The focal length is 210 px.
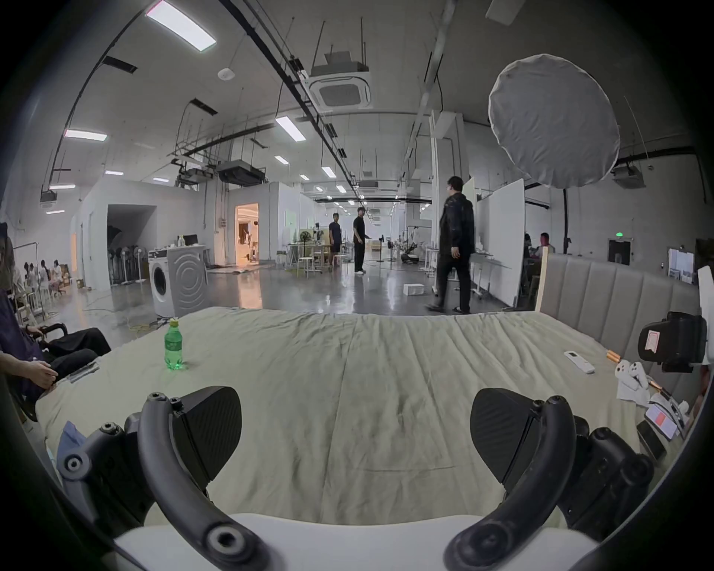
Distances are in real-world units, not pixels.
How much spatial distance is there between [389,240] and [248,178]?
539.4 centimetres

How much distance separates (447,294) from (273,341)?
10.687 feet

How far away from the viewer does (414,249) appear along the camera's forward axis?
23.661 ft

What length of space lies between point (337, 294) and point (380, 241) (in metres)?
4.259

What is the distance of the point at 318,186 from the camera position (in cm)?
756.7

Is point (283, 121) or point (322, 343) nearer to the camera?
point (322, 343)

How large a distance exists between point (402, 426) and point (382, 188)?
823.0 centimetres

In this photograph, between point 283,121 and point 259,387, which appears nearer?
point 259,387

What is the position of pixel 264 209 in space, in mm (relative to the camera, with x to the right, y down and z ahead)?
(-3219, -2649, 6580)

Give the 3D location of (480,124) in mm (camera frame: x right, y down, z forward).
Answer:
(4055, -5322, 4829)

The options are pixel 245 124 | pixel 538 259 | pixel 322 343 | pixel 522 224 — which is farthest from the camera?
pixel 245 124

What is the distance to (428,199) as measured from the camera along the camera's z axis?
271.29 inches

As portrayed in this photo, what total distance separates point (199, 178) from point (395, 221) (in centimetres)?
727.6

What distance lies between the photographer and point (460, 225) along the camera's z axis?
7.093ft

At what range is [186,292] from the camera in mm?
1976

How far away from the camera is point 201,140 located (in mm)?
4532

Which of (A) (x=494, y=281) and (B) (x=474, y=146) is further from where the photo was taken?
(B) (x=474, y=146)

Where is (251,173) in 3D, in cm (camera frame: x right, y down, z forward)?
(-348.3, -375.1, 580.7)

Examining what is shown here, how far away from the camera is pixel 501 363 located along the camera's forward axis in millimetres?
534

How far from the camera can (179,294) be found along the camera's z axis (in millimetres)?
1875

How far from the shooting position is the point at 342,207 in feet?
24.527

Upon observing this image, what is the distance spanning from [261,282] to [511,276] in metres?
4.753

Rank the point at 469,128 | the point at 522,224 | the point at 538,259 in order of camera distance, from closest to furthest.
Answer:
the point at 522,224 < the point at 538,259 < the point at 469,128
